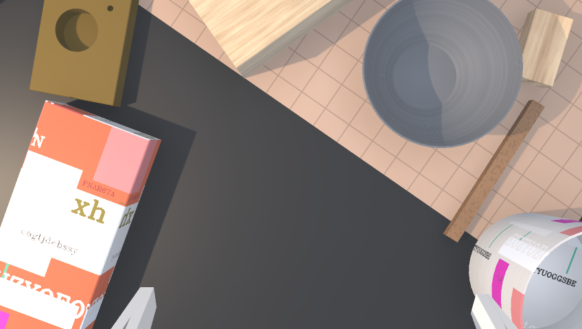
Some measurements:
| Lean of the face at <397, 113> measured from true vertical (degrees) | 40 |
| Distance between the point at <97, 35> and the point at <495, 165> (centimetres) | 30.2 |
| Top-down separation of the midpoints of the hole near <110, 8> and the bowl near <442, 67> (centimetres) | 23.1 |
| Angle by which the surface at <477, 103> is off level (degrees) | 52 |
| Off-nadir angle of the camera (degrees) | 2 |
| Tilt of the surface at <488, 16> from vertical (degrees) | 21 |
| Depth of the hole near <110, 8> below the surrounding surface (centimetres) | 0.5 |
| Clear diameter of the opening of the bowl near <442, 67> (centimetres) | 10.2 |
